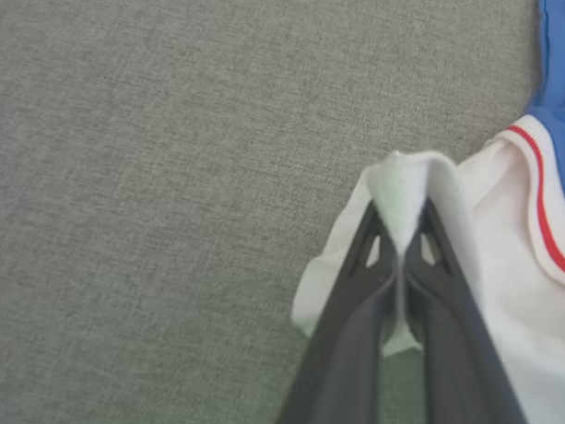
**Question:** Point to the white sleeve.
**Answer:** x=533, y=295

